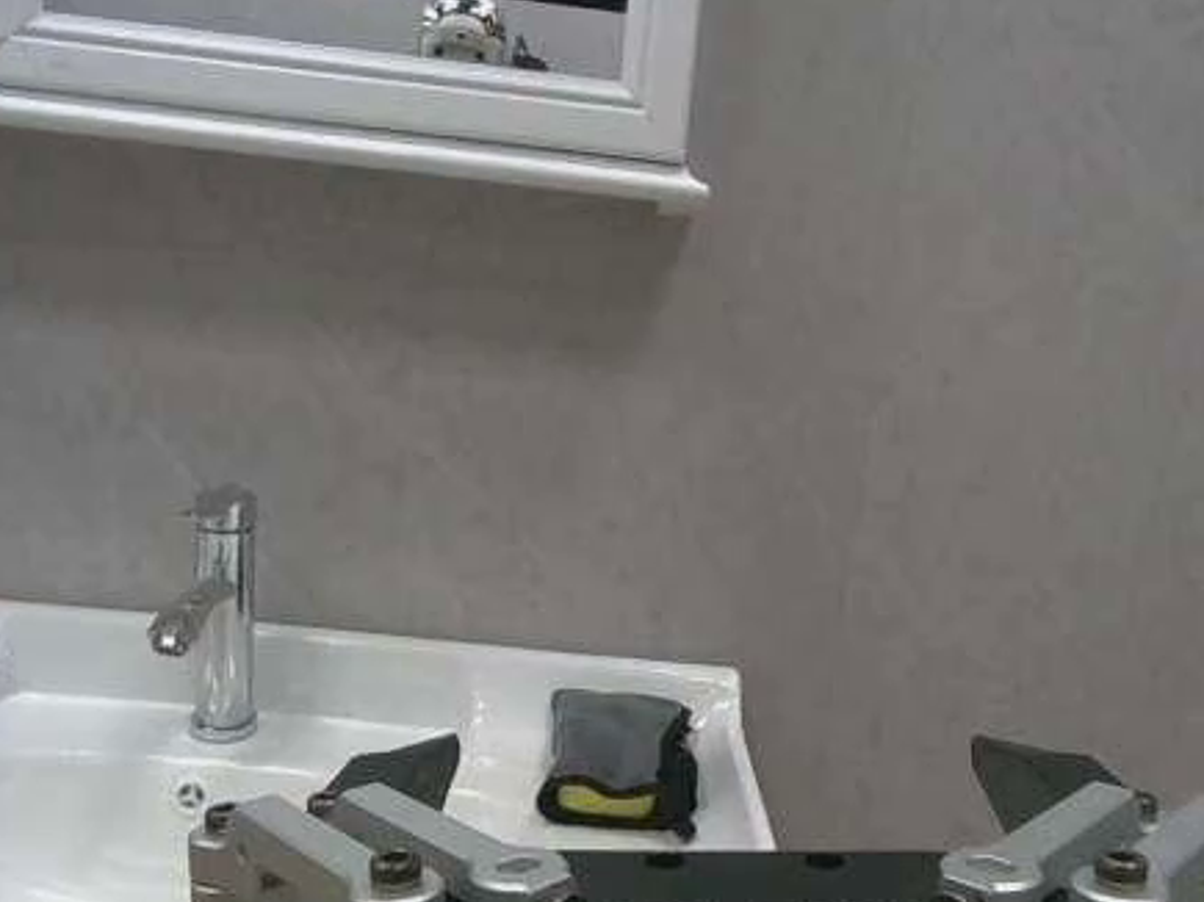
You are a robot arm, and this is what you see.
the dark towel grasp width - 10.5 cm
